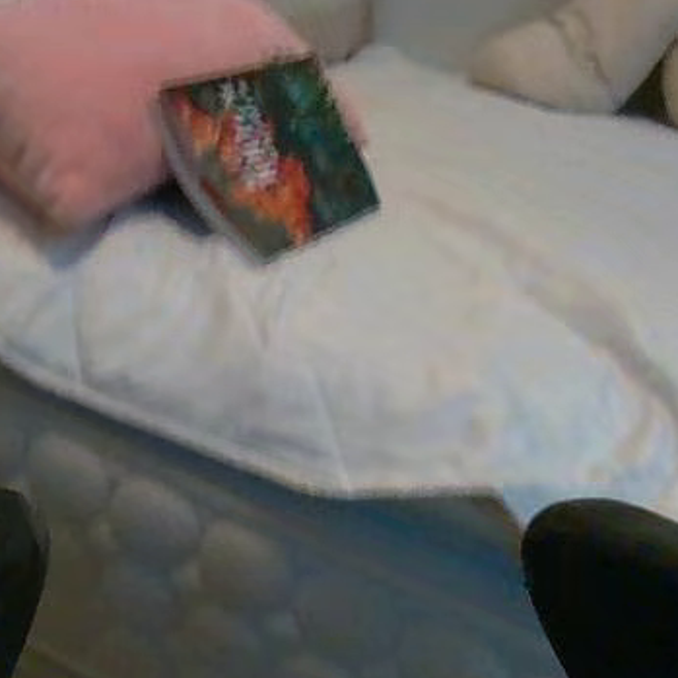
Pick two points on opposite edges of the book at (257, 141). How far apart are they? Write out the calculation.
Physical size ≈ 13.8 cm
Endpoints: (228, 75), (304, 244)
Size in pixels = √((304 - 228)² + (244 - 75)²) = 185 px
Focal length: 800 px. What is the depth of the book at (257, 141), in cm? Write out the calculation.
Distance from the camera = focal length · physical size / size in pixels = 800 · 13.8 / 185 = 59.7 cm
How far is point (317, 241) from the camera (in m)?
0.615
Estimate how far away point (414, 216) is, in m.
0.700
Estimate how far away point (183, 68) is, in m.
0.591
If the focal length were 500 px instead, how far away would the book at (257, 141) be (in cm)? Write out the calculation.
Distance from the camera = focal length · physical size / size in pixels = 500 · 13.8 / 185 = 37.3 cm
